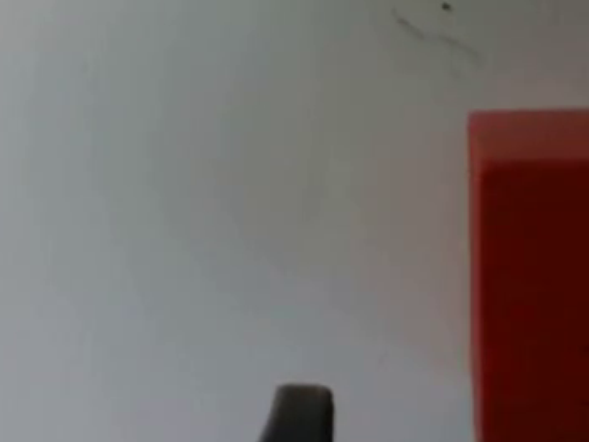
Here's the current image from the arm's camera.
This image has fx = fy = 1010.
Input: What distance is pixel (2,362) from the camera at?
Output: ~186 mm
Input: What is the depth value of pixel (232,274)?
Output: ~176 mm
Input: Less than 400 mm from the camera: is that where pixel (105,192) is? Return a boolean.
Output: True
Input: As seen in the photo, which lies farther from the camera: pixel (528,82) or pixel (20,436)?
Output: Pixel (20,436)
